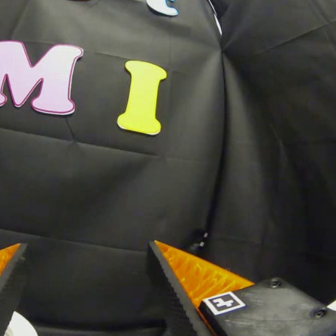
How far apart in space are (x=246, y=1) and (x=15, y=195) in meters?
1.280

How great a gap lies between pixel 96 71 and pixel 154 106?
0.799 feet

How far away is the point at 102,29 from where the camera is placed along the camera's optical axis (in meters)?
0.759

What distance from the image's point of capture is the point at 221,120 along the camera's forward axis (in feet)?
2.958

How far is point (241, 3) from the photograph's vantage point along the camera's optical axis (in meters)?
0.824

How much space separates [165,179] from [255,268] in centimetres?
49.1

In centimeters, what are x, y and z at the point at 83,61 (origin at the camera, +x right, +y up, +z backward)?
(-27.0, 42.4, -72.0)

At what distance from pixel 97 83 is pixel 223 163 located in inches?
22.08

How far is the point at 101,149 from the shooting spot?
72.5 cm

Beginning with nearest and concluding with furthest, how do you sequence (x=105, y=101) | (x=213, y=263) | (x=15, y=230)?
(x=15, y=230) → (x=105, y=101) → (x=213, y=263)

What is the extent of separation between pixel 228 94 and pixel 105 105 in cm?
49.3

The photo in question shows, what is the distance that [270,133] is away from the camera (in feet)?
2.626

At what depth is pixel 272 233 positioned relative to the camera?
28.90 inches

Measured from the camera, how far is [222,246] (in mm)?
846

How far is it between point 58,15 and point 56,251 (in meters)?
0.996

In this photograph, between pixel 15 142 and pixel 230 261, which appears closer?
pixel 15 142

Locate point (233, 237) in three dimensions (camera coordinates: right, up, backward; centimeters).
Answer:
(25.2, -28.2, -82.2)

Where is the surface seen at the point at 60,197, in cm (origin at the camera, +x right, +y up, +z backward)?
(-31.5, -10.5, -66.4)

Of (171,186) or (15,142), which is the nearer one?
(15,142)

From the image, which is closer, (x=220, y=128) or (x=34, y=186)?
(x=34, y=186)

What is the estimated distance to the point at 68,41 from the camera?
70.1 centimetres

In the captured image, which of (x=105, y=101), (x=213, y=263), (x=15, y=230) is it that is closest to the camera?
(x=15, y=230)

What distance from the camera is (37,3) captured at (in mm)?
657
